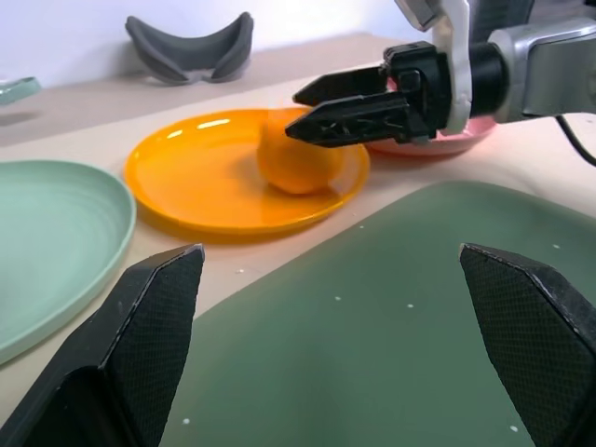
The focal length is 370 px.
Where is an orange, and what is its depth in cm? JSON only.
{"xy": [296, 167], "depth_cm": 26.6}
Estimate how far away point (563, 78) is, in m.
0.229
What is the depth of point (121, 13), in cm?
52.7
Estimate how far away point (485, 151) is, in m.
0.364
